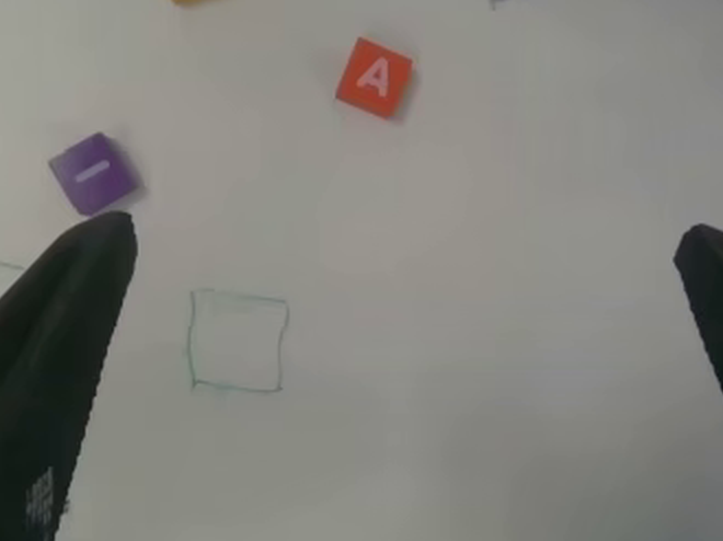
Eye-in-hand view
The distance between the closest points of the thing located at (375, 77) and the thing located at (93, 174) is 10.8 cm.
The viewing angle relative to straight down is 6 degrees.
